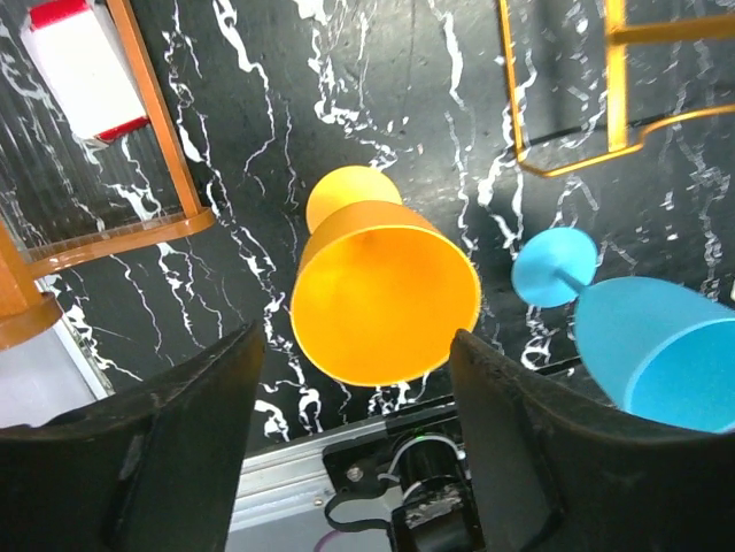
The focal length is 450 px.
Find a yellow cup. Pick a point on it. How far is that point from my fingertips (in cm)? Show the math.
Where the fingertips would meet: at (353, 336), depth ≈ 14.9 cm
Yellow cup: at (386, 290), depth ≈ 27.1 cm
Ahead = object depth - fingertip depth = 27.1 - 14.9 = 12.2 cm
Right of the fingertips ≈ 1.8 cm
Down from the fingertips ≈ -1.2 cm
Distance = sqrt(ahead^2 + right^2 + down^2) = sqrt(12.2^2 + 1.8^2 + (-1.2)^2) = 12.4 cm
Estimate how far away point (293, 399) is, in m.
0.417
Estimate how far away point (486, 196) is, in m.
0.356
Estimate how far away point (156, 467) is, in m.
0.074
